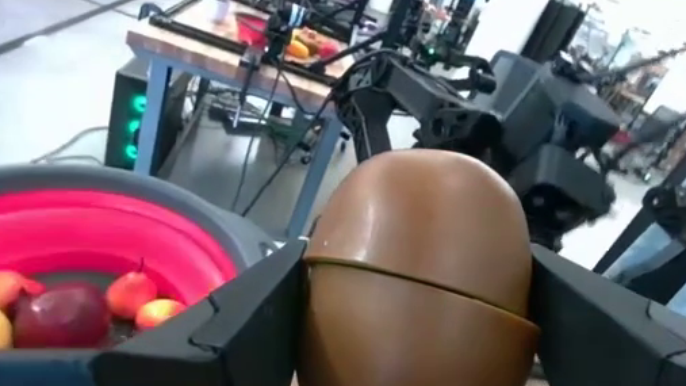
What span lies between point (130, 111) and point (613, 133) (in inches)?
76.81

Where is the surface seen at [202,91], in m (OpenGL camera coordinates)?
(-0.785, 0.571, -2.525)

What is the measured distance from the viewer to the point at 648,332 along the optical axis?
0.198 ft

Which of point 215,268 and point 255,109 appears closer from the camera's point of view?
point 215,268

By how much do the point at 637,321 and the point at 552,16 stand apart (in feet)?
18.176

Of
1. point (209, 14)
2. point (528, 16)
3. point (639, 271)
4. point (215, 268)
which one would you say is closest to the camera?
point (215, 268)

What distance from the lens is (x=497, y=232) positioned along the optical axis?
0.088m

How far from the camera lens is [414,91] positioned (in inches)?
18.97

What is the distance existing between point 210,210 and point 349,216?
0.243m

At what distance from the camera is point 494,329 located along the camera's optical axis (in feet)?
0.263

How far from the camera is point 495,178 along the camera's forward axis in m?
0.097

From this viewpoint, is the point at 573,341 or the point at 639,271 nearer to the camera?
the point at 573,341

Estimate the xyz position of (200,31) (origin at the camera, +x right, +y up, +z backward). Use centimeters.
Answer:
(-46.0, 52.6, -146.3)

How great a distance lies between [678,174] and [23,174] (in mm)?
2882

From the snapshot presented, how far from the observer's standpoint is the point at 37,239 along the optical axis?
291 millimetres

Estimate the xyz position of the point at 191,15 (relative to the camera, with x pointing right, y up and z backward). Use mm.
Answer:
(-542, 639, -1617)

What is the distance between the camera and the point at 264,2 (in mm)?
1792

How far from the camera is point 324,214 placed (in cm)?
10.2

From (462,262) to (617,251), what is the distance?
9.156 feet

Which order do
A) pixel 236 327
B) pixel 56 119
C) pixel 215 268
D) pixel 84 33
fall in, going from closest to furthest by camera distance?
pixel 236 327 < pixel 215 268 < pixel 56 119 < pixel 84 33

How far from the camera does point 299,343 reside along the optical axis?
9.3 centimetres

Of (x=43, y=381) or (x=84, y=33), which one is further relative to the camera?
(x=84, y=33)

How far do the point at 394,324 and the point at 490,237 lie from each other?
26mm
